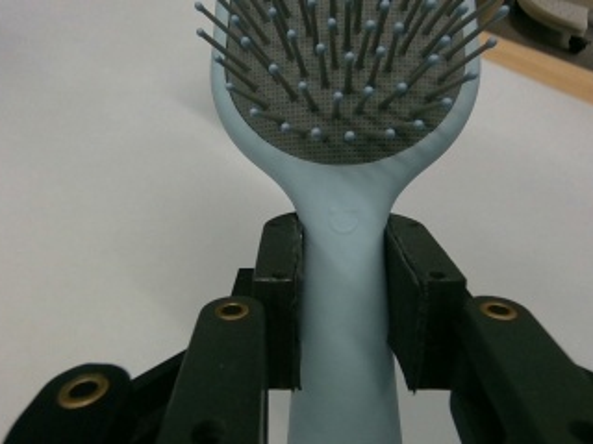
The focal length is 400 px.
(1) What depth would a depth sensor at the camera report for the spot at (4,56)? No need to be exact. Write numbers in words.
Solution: thirty-four centimetres
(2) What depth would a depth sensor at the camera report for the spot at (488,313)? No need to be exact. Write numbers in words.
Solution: seven centimetres
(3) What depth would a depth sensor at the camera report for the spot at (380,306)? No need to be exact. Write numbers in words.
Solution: nine centimetres
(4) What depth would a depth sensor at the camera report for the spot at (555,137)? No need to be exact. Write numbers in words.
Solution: twenty-nine centimetres
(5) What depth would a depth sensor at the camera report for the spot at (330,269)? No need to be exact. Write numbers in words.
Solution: nine centimetres
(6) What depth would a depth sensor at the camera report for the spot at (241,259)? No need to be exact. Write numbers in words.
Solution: twenty-two centimetres
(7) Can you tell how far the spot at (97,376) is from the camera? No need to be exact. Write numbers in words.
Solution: six centimetres
